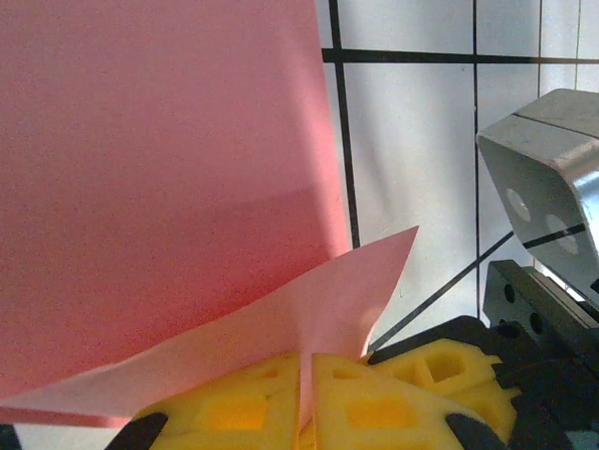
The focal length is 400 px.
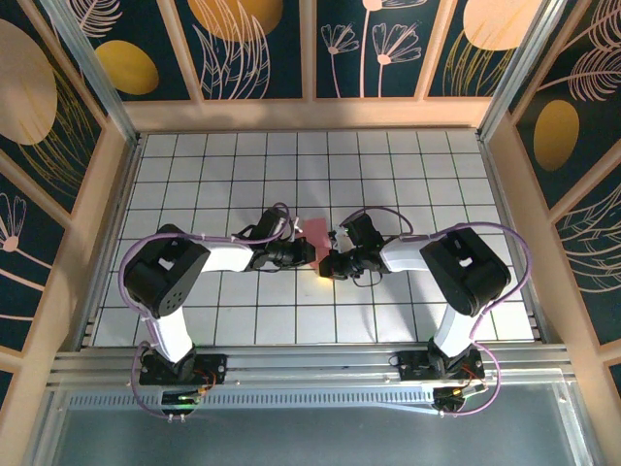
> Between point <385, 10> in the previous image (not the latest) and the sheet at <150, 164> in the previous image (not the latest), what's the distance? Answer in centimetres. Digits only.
9.7
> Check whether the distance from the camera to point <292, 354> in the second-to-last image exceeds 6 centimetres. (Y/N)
Y
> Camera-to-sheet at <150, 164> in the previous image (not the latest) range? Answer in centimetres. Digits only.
8.1
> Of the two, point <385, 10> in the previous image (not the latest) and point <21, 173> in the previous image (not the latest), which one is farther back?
point <385, 10> in the previous image (not the latest)
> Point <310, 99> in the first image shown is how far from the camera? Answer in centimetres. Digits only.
11.1
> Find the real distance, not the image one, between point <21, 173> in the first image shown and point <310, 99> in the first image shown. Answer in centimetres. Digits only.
7.2
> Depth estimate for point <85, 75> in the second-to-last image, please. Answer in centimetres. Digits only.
7.1
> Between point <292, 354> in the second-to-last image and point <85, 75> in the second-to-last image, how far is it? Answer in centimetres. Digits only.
6.9
